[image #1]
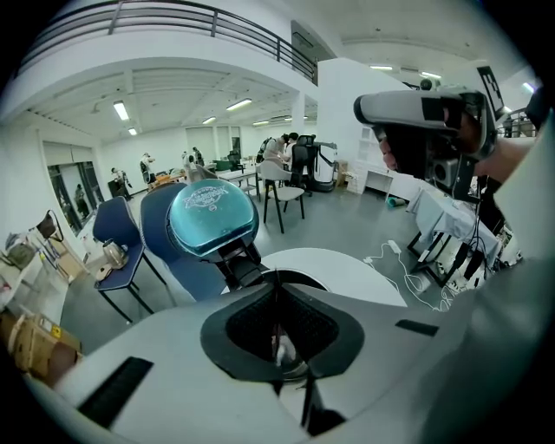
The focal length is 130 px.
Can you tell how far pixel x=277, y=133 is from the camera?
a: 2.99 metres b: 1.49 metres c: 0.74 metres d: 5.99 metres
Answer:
d
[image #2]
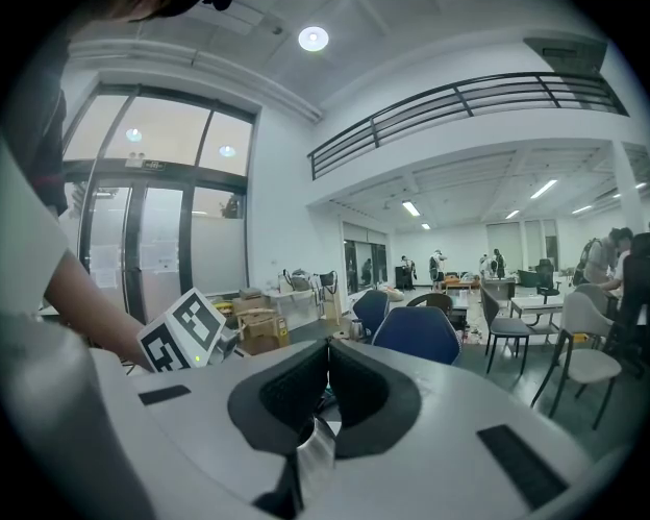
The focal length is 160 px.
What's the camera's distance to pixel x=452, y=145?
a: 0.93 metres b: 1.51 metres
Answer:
b
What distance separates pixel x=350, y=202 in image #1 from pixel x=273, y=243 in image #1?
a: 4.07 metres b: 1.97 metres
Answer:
b
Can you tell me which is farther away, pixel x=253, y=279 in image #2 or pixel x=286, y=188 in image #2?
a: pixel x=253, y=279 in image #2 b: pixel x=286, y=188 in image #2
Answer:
b
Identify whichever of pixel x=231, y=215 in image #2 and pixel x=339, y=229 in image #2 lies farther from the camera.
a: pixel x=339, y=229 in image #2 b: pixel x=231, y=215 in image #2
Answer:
a
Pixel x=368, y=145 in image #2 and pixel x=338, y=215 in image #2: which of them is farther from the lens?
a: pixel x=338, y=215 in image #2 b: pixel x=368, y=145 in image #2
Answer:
a
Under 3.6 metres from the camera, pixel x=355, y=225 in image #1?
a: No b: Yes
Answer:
b
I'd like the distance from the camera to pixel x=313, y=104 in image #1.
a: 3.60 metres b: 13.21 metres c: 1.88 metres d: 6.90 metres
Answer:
a
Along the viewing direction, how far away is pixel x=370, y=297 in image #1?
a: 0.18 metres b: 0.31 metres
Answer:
b
